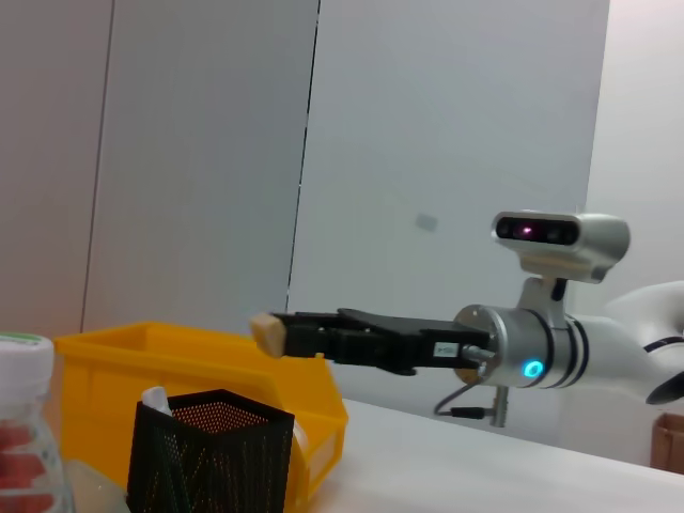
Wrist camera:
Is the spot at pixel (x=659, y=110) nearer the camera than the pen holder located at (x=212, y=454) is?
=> no
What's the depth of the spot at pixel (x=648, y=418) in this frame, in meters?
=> 2.555 meters
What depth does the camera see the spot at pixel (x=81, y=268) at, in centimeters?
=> 60.1 centimeters
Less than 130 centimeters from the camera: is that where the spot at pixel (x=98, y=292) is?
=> yes
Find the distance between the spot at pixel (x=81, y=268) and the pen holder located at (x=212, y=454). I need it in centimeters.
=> 30.7 centimeters
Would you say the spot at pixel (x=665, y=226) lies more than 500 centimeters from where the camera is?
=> no
